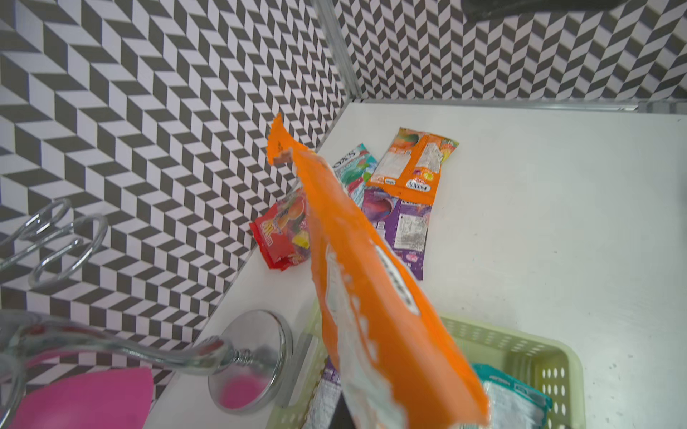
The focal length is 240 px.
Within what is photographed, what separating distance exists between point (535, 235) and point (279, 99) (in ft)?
1.766

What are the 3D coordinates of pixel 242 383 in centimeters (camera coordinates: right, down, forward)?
(-18.8, 22.0, 36.8)

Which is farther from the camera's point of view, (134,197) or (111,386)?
(134,197)

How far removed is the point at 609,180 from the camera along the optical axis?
1.222ft

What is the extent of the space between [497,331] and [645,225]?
0.279 metres

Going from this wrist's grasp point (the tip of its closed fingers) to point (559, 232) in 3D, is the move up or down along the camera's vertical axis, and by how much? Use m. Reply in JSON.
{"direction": "up", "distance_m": 0.048}

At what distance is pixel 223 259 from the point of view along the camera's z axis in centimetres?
48.6

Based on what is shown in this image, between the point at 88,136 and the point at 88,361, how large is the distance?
29.3 cm

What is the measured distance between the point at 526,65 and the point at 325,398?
2.078ft

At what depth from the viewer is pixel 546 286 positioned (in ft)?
1.084

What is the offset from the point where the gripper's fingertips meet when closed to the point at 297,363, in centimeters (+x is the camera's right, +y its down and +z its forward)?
(-8.6, 10.8, 20.9)

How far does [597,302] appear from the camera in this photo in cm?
30.6

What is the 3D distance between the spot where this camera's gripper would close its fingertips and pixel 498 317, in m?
0.303

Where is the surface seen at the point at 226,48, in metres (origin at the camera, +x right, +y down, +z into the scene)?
(-0.234, -0.288, 0.407)

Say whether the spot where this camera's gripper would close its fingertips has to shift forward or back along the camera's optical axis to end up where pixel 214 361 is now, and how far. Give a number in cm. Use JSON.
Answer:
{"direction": "forward", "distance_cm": 22.0}

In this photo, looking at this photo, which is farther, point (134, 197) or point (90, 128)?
point (134, 197)

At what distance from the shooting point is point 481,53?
497 mm

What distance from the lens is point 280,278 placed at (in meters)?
0.468

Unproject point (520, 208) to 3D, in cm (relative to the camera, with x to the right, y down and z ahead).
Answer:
(25.3, -3.4, 39.2)

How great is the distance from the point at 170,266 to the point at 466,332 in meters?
0.472

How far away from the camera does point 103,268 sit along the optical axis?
0.340 metres

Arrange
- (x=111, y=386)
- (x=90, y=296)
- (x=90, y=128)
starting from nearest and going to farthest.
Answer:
1. (x=111, y=386)
2. (x=90, y=128)
3. (x=90, y=296)

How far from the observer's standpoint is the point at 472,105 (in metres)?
0.566

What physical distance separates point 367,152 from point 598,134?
41.3 cm

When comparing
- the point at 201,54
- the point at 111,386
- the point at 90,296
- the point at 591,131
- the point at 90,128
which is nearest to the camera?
the point at 111,386

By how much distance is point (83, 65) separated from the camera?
0.284 metres
